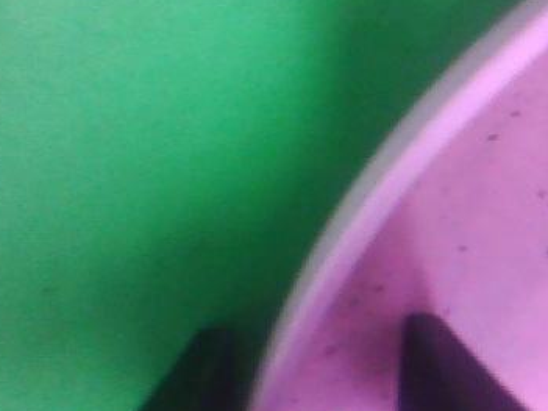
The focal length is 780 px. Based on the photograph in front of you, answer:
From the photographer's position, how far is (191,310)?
4.41 inches

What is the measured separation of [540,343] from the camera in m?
0.11

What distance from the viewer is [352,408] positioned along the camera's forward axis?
0.11m

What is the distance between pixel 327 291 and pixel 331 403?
17mm

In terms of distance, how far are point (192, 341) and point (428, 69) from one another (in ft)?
0.16

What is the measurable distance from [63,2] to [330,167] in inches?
1.59

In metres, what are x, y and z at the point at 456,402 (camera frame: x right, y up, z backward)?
(0.021, -0.023, -0.091)

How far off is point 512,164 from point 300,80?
0.03m

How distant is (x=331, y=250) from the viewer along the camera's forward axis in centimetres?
10.4

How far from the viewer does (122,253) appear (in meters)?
0.11

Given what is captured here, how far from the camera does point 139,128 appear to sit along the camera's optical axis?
0.10 m

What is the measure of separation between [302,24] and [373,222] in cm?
2.7

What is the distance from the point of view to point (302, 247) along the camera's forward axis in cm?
10.8

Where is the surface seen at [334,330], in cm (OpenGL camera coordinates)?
(0.8, -1.7, -10.4)

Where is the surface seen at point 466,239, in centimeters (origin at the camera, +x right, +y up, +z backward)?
(2.5, -0.5, -10.3)

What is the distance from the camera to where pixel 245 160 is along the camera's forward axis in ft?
0.34

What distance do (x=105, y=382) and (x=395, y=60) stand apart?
0.06 meters

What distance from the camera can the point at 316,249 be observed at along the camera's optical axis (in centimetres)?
10.7
